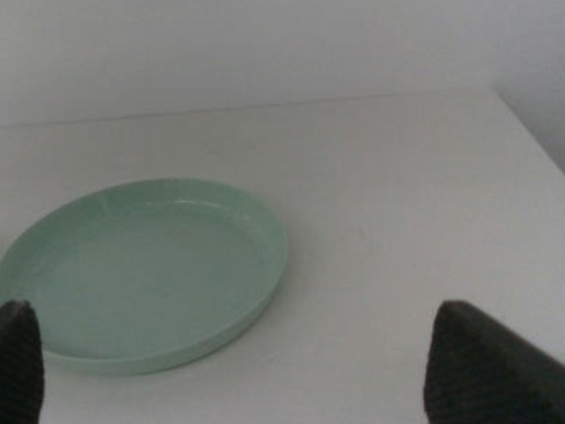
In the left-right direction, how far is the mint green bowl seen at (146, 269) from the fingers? 4.1 centimeters left or so.
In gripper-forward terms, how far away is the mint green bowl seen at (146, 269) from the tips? About 26.5 centimeters.
